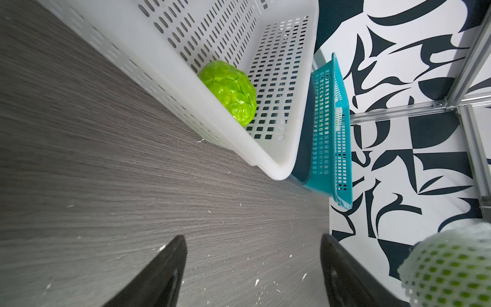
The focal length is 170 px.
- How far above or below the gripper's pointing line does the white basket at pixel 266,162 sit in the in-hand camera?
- up 0.018 m
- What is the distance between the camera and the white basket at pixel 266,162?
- 0.133 m
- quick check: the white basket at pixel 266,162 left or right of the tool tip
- right
